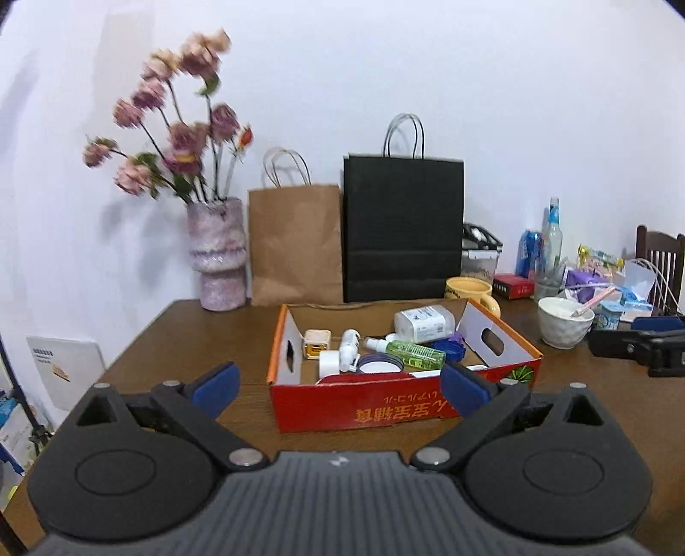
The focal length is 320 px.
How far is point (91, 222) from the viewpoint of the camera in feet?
2.23

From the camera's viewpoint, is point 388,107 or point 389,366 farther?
point 388,107

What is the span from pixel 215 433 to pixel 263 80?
77.5cm

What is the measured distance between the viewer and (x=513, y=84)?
25.61 inches

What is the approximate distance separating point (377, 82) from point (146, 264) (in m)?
0.74

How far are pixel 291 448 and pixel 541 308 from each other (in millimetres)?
477

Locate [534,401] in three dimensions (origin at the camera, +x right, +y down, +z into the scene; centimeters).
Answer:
(6.0, 3.6, 8.2)

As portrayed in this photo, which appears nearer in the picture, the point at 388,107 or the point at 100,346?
the point at 388,107

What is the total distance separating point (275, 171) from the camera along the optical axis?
0.69 m

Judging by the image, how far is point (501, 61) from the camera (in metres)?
0.63

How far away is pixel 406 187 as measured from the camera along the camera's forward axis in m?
0.62

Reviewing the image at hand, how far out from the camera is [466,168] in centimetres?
72.3

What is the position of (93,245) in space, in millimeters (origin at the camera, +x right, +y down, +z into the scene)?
(-704, -115, 701)

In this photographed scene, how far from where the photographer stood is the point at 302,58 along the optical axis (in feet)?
2.01

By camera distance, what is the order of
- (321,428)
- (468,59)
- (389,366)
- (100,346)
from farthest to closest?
(100,346) → (468,59) → (389,366) → (321,428)

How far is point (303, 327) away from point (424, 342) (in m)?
0.20

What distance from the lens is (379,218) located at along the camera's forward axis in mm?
641
